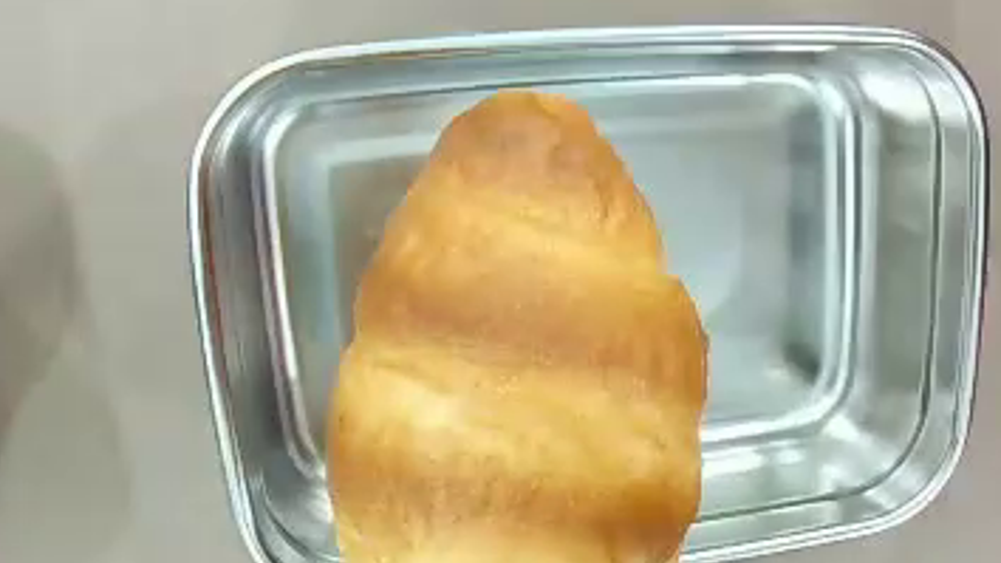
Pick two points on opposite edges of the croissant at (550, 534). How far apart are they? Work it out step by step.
True size ~ 4.3 cm
Endpoints: (337, 534), (682, 534)
Apparent size = 682 - 337 = 345 px
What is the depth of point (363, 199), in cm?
25.9
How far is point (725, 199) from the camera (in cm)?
27.5
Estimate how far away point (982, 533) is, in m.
0.330
